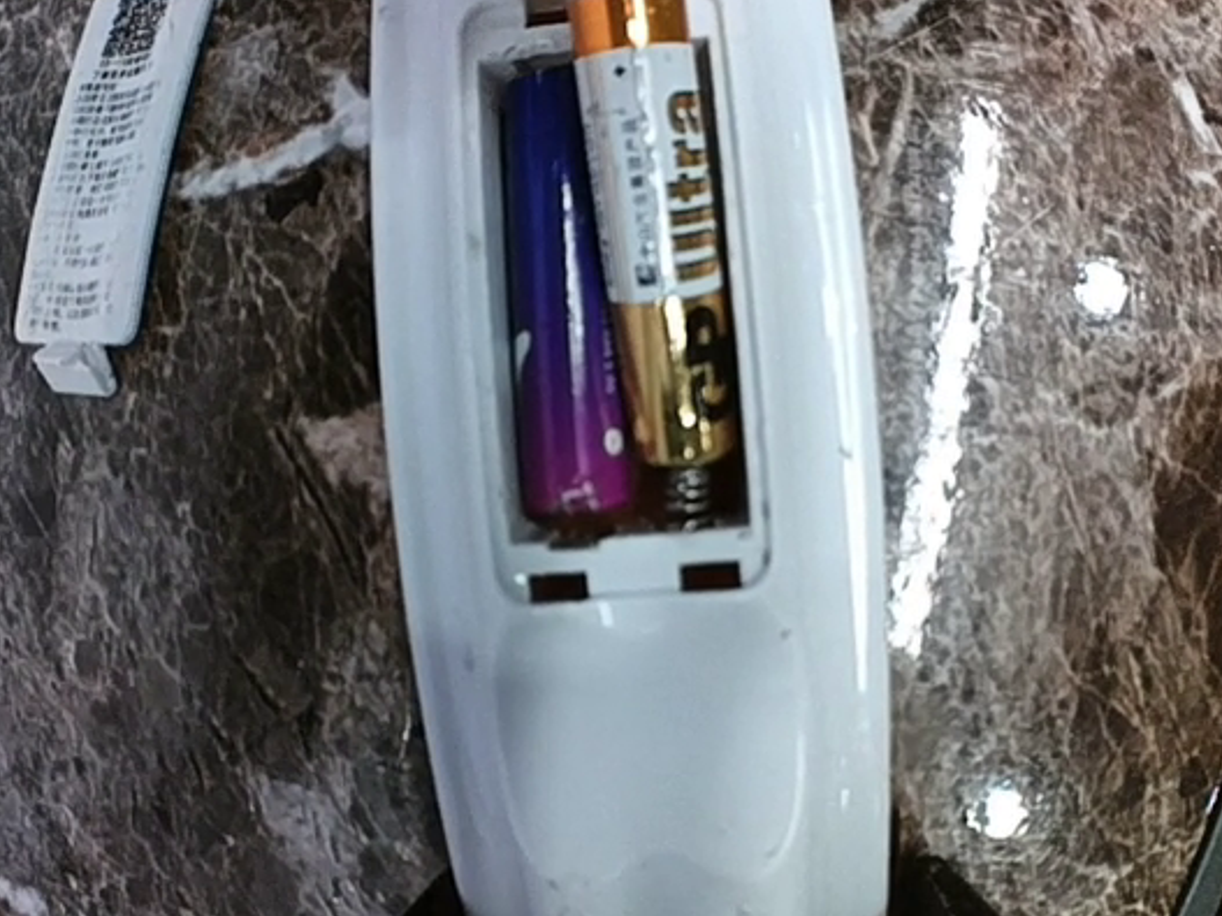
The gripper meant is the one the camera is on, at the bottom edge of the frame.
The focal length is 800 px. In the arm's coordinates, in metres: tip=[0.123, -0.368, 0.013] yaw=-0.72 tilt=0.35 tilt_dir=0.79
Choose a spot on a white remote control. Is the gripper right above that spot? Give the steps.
White remote control: pixel (652, 808)
Spot straight below the gripper: (695, 905)
Gap right in the image ≈ -0.004 m
Gap up in the image ≈ 0.024 m
Image right, in the arm's axes = (cos(yaw), sin(yaw)) = (cos(-0.72), sin(-0.72)) = (0.752, -0.659)
Image up, in the arm's axes = (-sin(yaw), cos(yaw)) = (0.659, 0.752)
Move = gap right * image right + gap up * image up = -0.004 * (0.752, -0.659) + 0.024 * (0.659, 0.752) = (0.013, 0.021) m
New position = tip + move = (0.123, -0.368) + (0.013, 0.021) = (0.136, -0.347) m
Distance to move = sqrt(0.013^2 + 0.021^2) = 0.025 m
Lined up (within 0.02 m)? 0.025 >= 0.02, so no
